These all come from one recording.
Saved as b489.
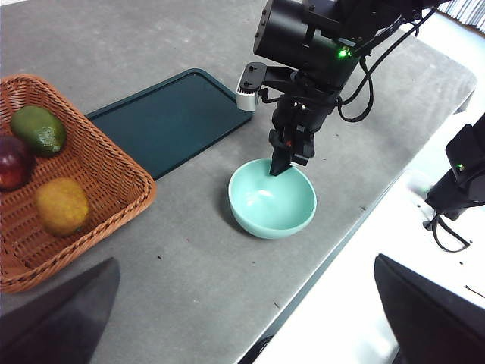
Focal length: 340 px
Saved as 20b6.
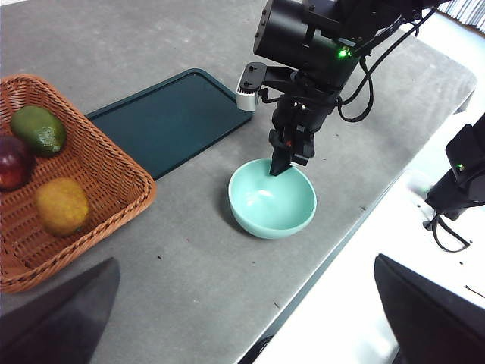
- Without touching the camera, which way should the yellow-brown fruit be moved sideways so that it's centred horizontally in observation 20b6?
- right
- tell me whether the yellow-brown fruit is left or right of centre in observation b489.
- left
